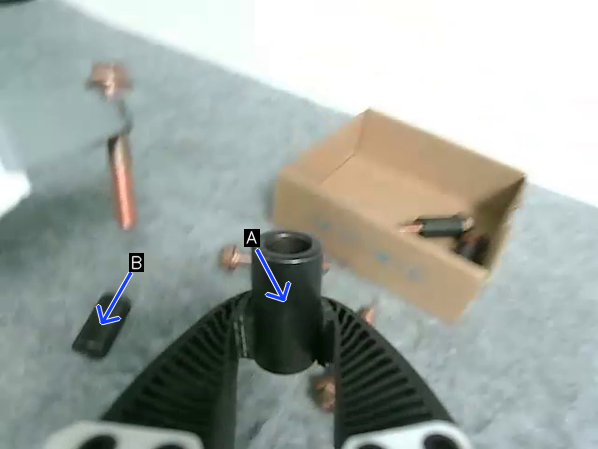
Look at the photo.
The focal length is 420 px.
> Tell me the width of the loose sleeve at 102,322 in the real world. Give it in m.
0.018
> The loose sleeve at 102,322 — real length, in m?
0.037
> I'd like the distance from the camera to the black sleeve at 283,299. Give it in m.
0.107
